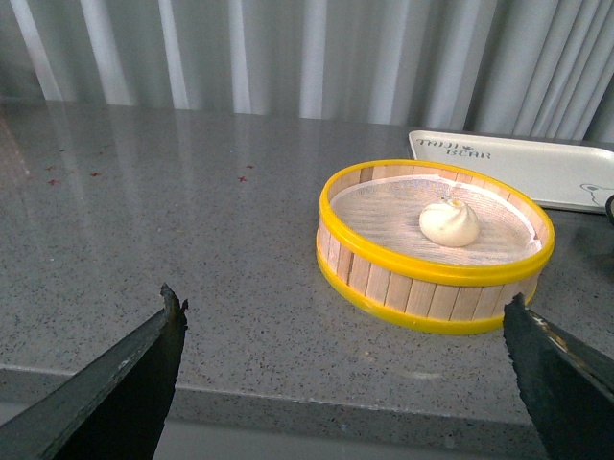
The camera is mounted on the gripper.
(1) What is the depth value of the spot at (267, 99)? Tell me briefly.
Solution: The depth is 829 mm.
(2) From the camera, how far is the spot at (206, 61)? Tell me briefly.
Solution: The spot at (206, 61) sits about 803 mm away.
(3) Give the depth of the spot at (510, 64) relative to the camera. Tell me briefly.
Solution: Estimated at 725 mm.
(4) Give me the depth of the spot at (348, 333). Tell me briefly.
Solution: 313 mm.
(5) Tell me the distance from the viewpoint to the spot at (149, 98). Tell me briefly.
Solution: The camera is 864 mm from the spot at (149, 98).
